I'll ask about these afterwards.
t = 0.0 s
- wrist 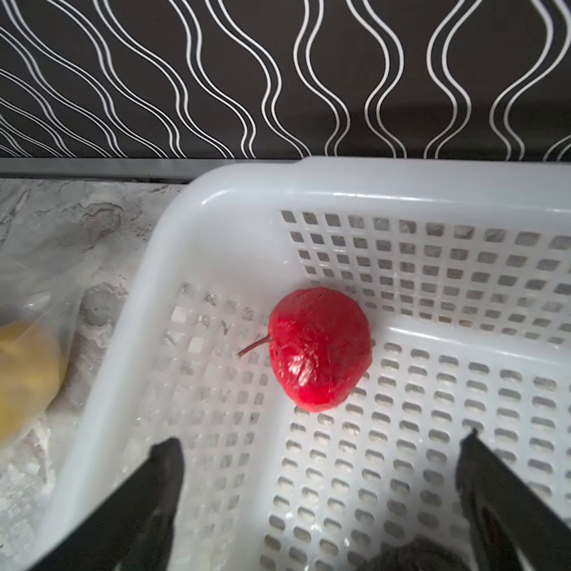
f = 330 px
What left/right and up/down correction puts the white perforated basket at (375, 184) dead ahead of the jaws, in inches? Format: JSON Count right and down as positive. {"right_in": 0.9, "down_in": -2.3}
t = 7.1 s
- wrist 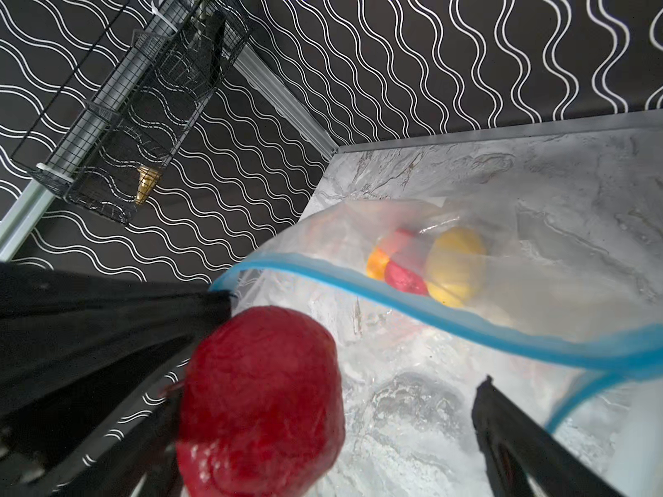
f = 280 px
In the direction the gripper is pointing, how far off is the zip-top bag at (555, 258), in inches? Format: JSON {"value_in": 6.9}
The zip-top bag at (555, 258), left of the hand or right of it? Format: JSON {"value": "right"}
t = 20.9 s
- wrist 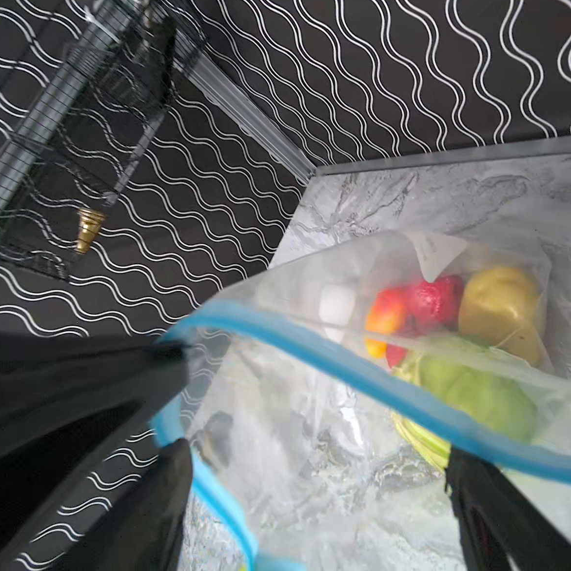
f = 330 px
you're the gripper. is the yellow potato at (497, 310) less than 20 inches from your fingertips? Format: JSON {"value": true}
